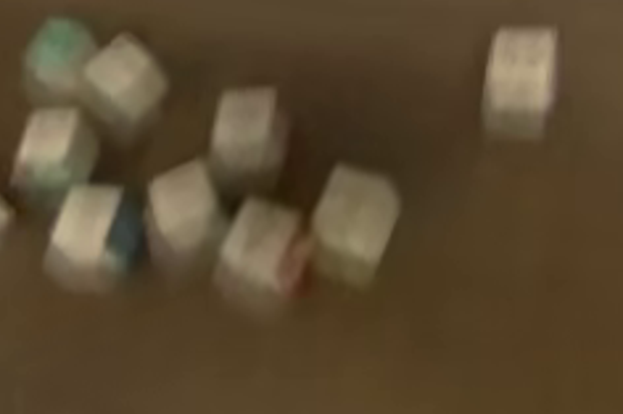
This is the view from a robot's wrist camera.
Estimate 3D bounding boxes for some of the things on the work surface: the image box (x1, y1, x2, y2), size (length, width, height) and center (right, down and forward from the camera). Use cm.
- wooden cube: [214, 198, 309, 314]; [4.9, 4.3, 3.2]; [-2.4, 2.5, 42.8] cm
- wooden cube: [312, 166, 401, 287]; [4.6, 3.4, 3.1]; [2.2, 1.0, 42.3] cm
- wooden cube: [45, 185, 143, 293]; [5.7, 3.9, 3.1]; [-11.6, 1.7, 45.9] cm
- wooden cube: [483, 26, 557, 140]; [4.3, 3.5, 3.2]; [10.8, -6.5, 43.8] cm

